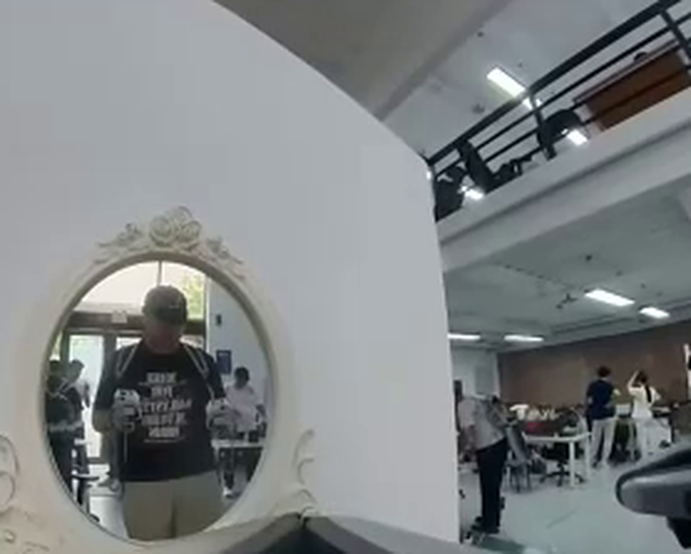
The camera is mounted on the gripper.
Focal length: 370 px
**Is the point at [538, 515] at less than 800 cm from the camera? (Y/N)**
Y.

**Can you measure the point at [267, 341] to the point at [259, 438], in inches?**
8.0 in.

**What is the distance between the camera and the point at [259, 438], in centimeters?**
69.9 cm.

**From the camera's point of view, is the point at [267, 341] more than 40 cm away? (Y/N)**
Y.

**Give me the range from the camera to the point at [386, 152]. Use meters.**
1.221 m.

